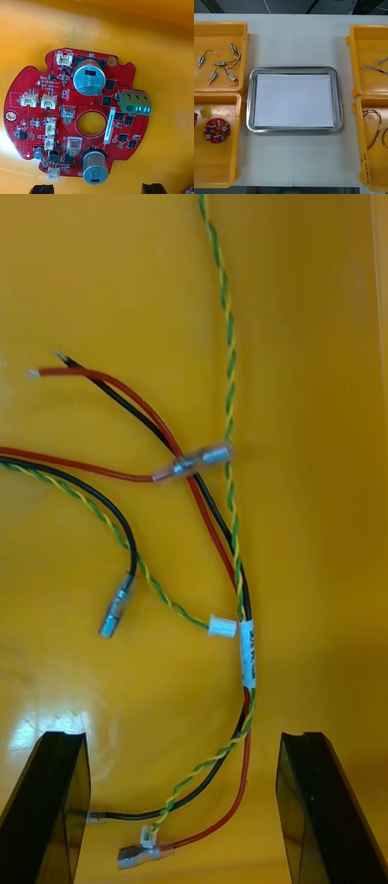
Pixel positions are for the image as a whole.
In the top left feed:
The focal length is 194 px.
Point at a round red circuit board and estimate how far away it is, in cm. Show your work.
Pixel: (76, 118)
Endpoints: (4, 106), (146, 127)
Span in the image = √((146 − 4)² + (127 − 106)²) = 144 px
Physical span ≈ 9.3 cm
Distance from the camera = focal length × physical span ÷ span in the image = 194 × 9.3 ÷ 144 = 12.5 cm
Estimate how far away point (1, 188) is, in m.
0.17
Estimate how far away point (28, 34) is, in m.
0.11
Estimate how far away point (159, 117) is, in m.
0.13
